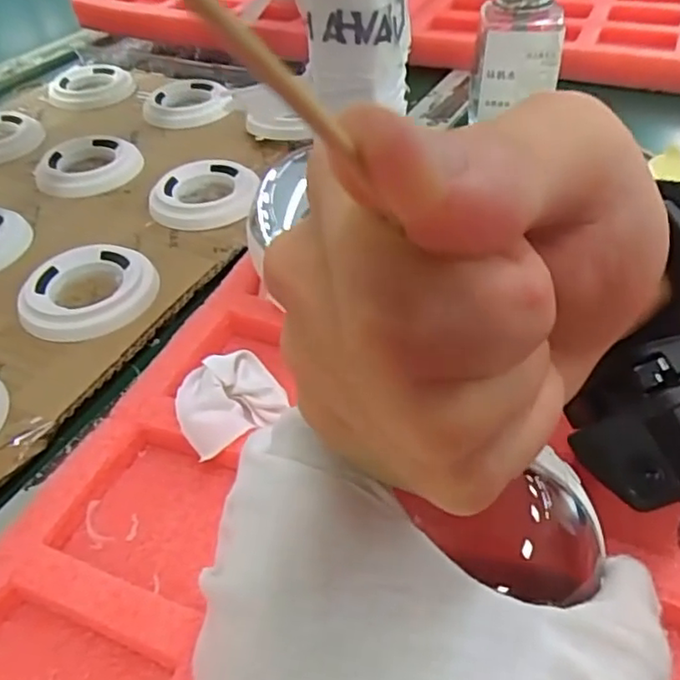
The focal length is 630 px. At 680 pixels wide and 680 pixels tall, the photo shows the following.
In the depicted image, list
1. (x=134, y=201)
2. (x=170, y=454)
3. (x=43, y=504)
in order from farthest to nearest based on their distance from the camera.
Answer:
1. (x=134, y=201)
2. (x=170, y=454)
3. (x=43, y=504)

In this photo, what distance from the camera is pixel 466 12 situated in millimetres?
646

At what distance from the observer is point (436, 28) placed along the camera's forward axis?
616 millimetres

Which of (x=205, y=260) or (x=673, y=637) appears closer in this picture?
(x=673, y=637)

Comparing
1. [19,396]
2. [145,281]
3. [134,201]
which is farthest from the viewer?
[134,201]

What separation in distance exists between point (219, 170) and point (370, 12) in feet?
0.47

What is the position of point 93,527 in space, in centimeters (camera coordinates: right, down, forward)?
(-8.8, 6.7, 22.3)

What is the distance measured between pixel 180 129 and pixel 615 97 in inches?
14.20

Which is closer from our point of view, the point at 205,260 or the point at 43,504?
the point at 43,504

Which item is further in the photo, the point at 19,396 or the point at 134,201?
the point at 134,201

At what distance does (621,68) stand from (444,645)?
53.2cm

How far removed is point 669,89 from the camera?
0.52 meters

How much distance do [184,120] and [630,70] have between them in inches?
14.34

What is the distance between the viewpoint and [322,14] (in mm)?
339

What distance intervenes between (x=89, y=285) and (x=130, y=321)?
4.3 cm

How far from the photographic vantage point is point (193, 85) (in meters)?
0.52

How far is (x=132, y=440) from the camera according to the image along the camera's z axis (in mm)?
243

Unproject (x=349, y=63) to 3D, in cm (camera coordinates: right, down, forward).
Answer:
(0.5, -15.2, 34.6)

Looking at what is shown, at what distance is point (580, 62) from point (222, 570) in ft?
1.75

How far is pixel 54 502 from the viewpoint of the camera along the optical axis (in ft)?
0.72

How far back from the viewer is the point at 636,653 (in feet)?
0.43

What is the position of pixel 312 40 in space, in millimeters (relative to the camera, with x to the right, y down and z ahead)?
(-16, -167, 350)

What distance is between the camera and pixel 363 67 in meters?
0.35
